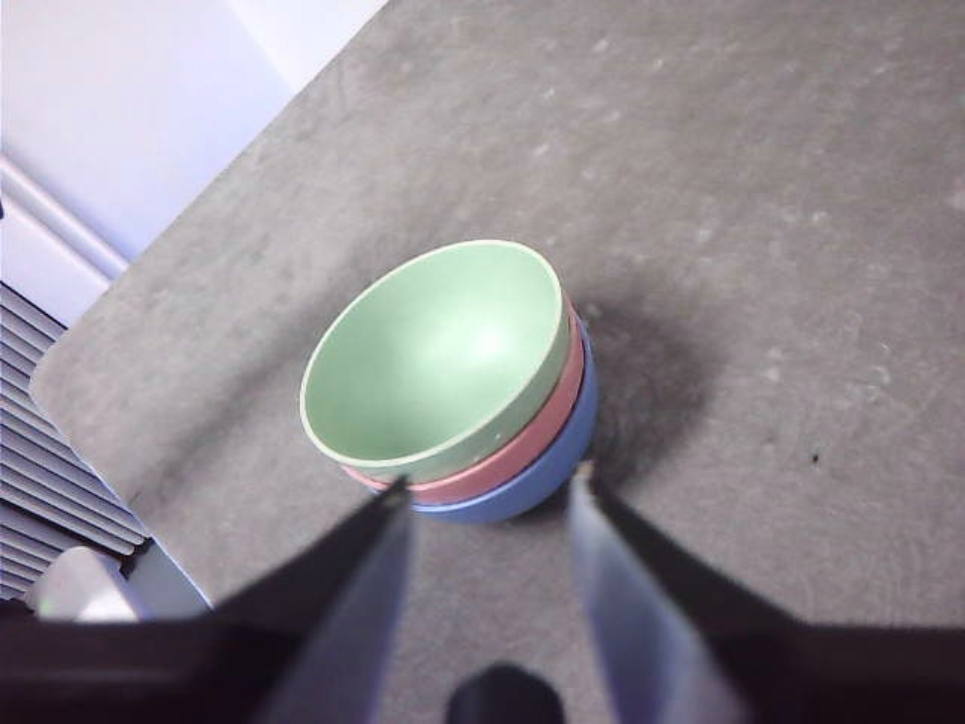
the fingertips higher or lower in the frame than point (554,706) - higher
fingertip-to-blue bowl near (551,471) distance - 19.9cm
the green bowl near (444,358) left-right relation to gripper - left
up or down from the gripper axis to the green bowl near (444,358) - down
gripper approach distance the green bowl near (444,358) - 27.9cm
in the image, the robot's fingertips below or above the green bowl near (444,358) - below
